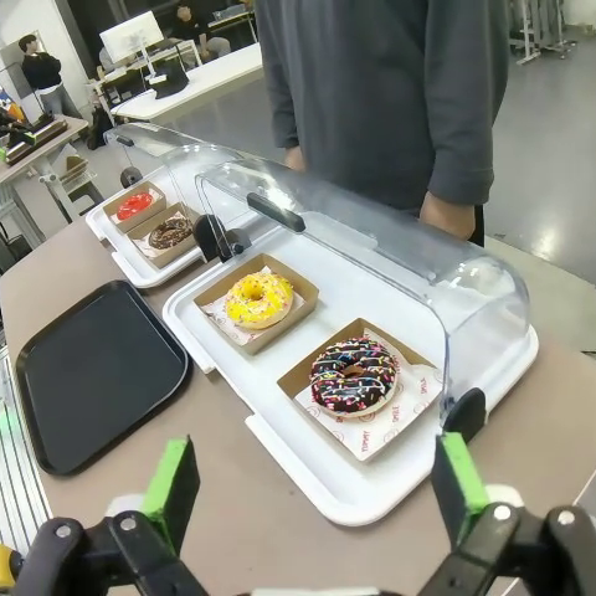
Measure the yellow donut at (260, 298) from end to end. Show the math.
Physical size ≈ 9.1 cm
Edges: (226, 301), (292, 301)
Size in pixels = 292 − 226 = 66 px
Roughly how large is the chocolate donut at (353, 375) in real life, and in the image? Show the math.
Physical size ≈ 8.9 cm
Edges: (311, 376), (395, 376)
Size in pixels = 395 − 311 = 84 px
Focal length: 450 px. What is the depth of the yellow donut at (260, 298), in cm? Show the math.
Distance from the camera = focal length × physical size / size in pixels = 450 × 9.1 / 66 = 62.0 cm
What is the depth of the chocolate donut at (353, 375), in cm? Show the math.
Distance from the camera = focal length × physical size / size in pixels = 450 × 8.9 / 84 = 47.7 cm
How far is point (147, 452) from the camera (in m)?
0.50
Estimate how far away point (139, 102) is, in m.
1.80
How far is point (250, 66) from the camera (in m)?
1.67
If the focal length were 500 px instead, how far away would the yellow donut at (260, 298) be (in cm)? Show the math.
Distance from the camera = focal length × physical size / size in pixels = 500 × 9.1 / 66 = 68.9 cm
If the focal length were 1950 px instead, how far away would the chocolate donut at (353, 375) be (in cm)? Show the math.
Distance from the camera = focal length × physical size / size in pixels = 1950 × 8.9 / 84 = 206.6 cm
